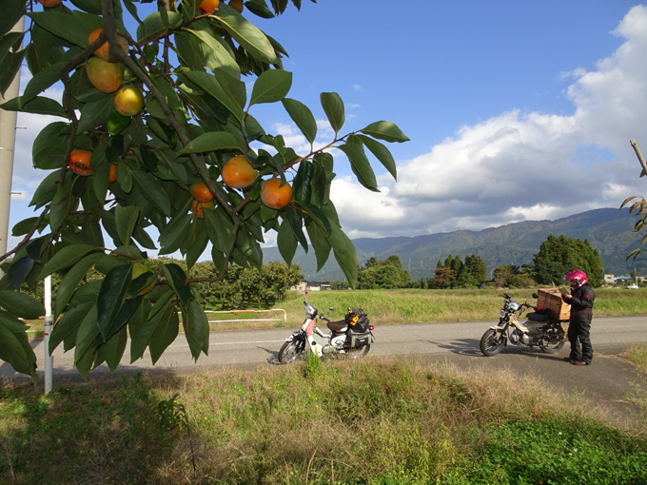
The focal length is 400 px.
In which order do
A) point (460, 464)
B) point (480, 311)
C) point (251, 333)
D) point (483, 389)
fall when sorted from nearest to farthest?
point (460, 464), point (483, 389), point (251, 333), point (480, 311)

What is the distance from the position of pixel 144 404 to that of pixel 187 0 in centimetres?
451

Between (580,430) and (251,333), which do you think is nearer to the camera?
(580,430)

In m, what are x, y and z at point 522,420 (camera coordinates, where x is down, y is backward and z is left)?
(1.69, -3.79, -1.89)

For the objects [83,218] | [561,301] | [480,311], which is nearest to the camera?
[83,218]

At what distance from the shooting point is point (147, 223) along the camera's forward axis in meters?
1.38

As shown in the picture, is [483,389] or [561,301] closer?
[483,389]

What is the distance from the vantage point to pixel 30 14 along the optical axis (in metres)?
0.84

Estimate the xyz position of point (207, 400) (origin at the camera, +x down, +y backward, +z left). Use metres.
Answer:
(1.77, -4.47, 1.29)

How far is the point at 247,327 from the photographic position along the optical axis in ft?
37.8

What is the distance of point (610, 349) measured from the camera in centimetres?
770

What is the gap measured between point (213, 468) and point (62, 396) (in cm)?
306

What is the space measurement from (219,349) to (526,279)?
45.3 meters

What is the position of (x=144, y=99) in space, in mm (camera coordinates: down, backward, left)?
(-344, -959, 431)

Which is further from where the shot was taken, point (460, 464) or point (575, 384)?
point (575, 384)

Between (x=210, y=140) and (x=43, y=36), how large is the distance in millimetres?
752

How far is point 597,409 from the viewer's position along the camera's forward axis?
13.4ft

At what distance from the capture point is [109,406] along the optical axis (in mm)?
4461

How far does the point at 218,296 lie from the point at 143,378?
1334 cm

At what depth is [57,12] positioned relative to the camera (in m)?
0.84

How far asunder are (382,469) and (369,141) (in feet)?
9.06

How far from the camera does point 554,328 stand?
7141 millimetres

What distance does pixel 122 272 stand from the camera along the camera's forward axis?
0.77 metres
